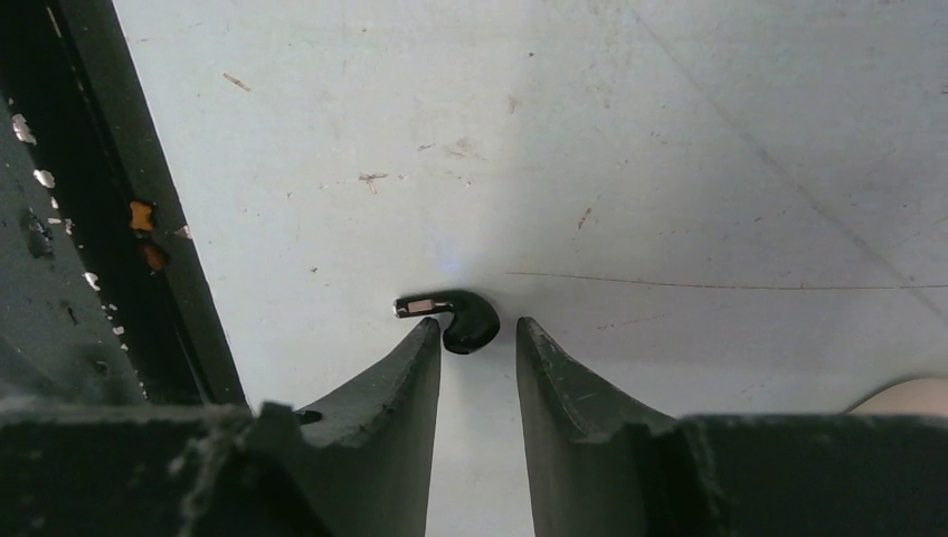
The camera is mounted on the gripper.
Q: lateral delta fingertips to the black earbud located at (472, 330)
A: Left: 0.1 cm
